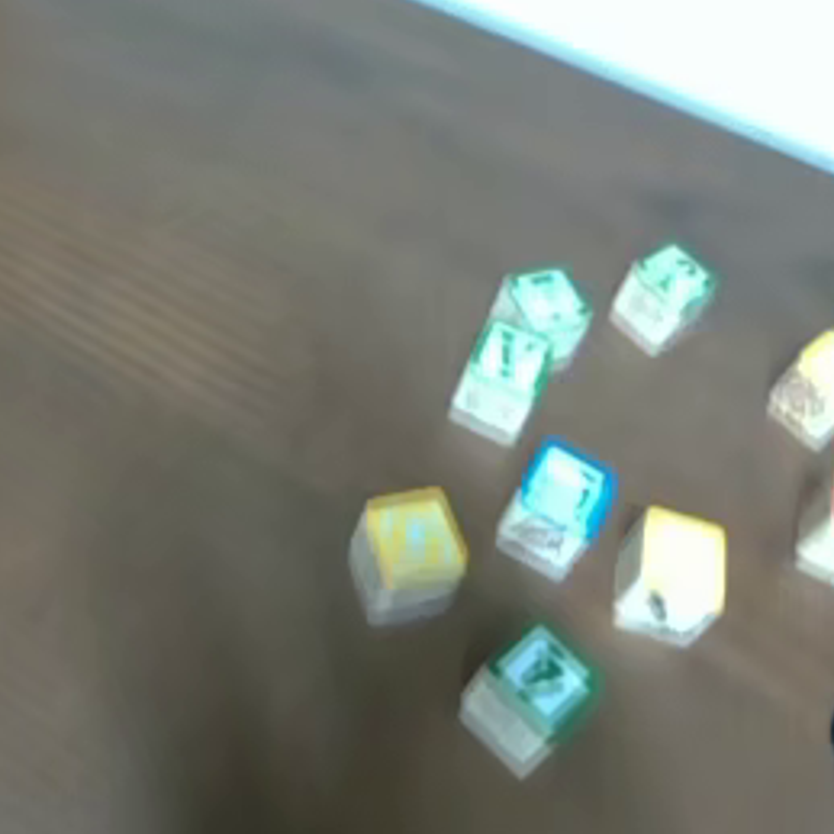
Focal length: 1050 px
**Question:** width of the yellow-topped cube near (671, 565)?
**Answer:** Somewhere near 3.6 centimetres.

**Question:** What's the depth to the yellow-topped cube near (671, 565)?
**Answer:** 37.1 centimetres, roughly.

